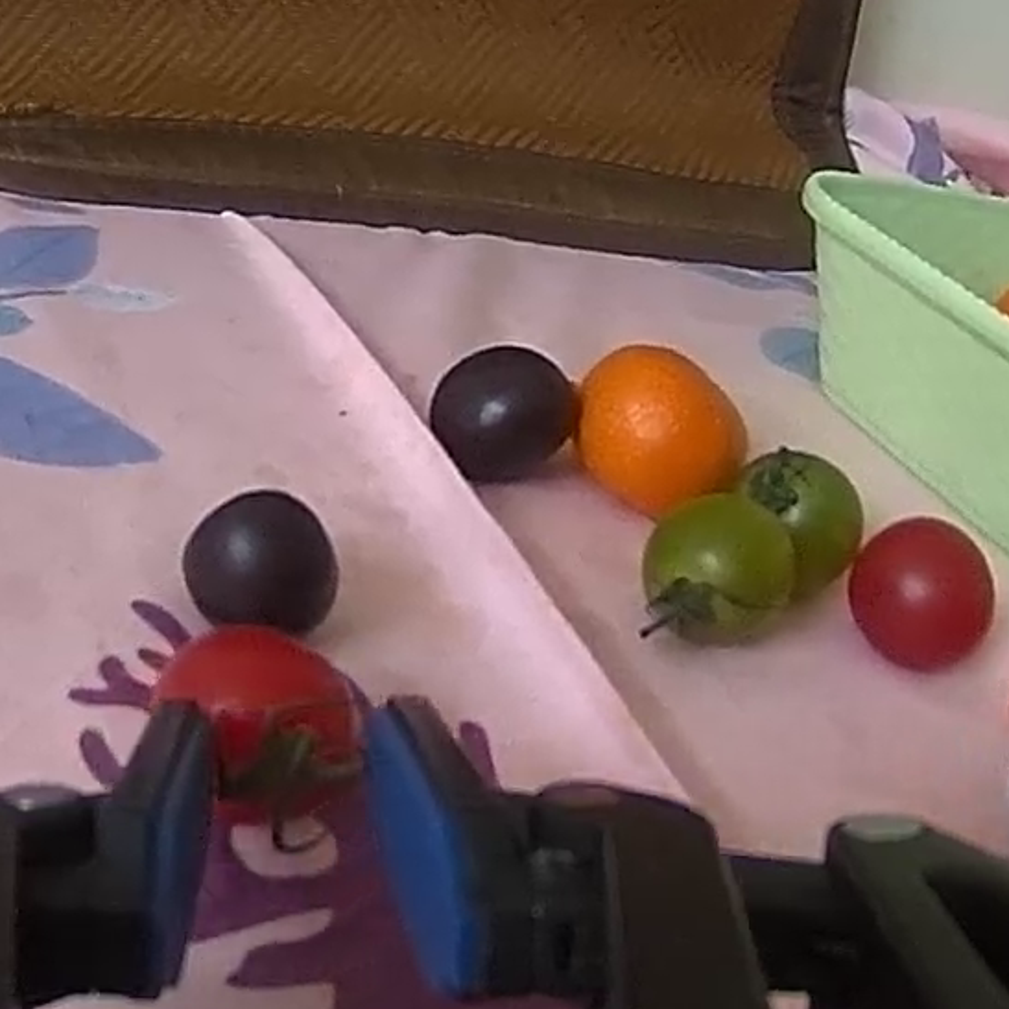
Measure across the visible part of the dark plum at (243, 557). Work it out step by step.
True span ~ 2.4 cm
Opposite edges: (184, 550), (337, 569)
Span in the image = sqrt((337 - 184)**2 + (569 - 550)**2) = 154 px
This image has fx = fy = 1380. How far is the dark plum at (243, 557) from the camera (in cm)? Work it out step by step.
Depth = focal length * true span / span in the image = 1380 * 2.4 / 154 = 21.5 cm
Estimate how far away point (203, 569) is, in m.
0.21
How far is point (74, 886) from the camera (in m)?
0.10
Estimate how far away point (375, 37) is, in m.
0.46
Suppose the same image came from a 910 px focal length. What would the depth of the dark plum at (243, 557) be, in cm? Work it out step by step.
Depth = focal length * true span / span in the image = 910 * 2.4 / 154 = 14.2 cm
